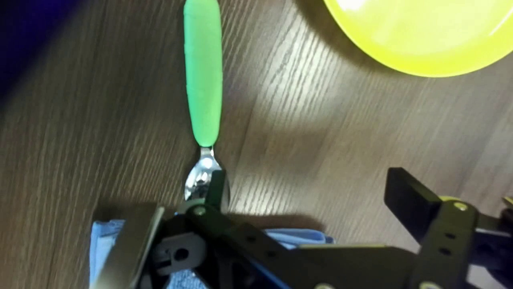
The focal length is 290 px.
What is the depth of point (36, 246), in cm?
19.3
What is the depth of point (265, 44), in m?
0.186
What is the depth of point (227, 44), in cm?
18.2
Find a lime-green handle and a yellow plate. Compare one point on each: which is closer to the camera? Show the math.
Lime-green handle: at (202, 14), depth ≈ 16.1 cm
Yellow plate: at (435, 38), depth ≈ 20.1 cm
Depths: 16.1 < 20.1
Closer to the camera: lime-green handle
